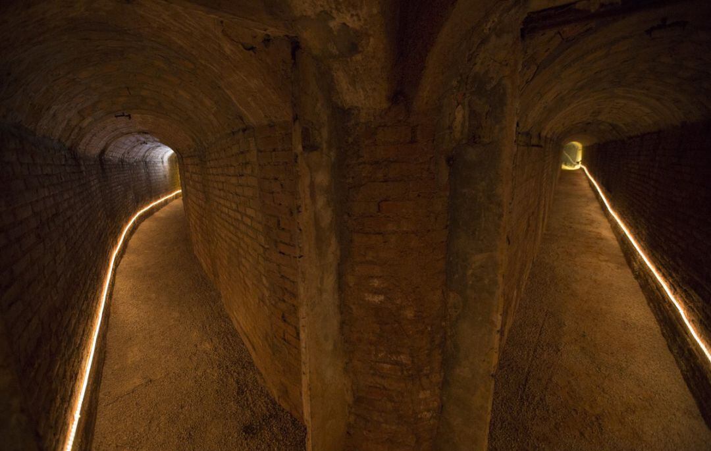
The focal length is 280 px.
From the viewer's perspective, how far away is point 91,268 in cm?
450

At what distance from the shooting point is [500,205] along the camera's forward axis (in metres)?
1.93

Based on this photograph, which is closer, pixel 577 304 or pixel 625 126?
pixel 577 304

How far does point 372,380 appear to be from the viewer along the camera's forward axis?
2.38m

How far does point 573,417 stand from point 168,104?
6.23 meters

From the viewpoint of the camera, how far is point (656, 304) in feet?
15.1

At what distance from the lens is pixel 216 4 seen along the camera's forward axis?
57.8 inches

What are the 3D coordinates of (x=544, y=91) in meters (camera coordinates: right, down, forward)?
(1.90, -1.35, 2.80)

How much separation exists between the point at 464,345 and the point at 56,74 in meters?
4.20

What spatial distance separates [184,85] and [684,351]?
6728 mm

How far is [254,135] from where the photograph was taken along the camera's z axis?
2775mm

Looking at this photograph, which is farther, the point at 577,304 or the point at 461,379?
the point at 577,304

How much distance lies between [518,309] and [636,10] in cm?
418

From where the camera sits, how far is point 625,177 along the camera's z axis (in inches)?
309

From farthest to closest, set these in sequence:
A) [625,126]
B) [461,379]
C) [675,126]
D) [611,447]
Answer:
[625,126] → [675,126] → [611,447] → [461,379]

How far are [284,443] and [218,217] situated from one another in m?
3.26

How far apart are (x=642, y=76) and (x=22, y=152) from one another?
6.81 meters

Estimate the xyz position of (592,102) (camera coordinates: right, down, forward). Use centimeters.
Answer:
(398, -207, 468)

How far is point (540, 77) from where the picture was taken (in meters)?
2.33

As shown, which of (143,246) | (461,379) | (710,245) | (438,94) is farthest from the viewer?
(143,246)

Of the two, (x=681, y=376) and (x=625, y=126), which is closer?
(x=681, y=376)

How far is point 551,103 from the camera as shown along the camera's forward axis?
359cm

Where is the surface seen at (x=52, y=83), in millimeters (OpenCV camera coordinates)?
(-2809, -1318, 2578)
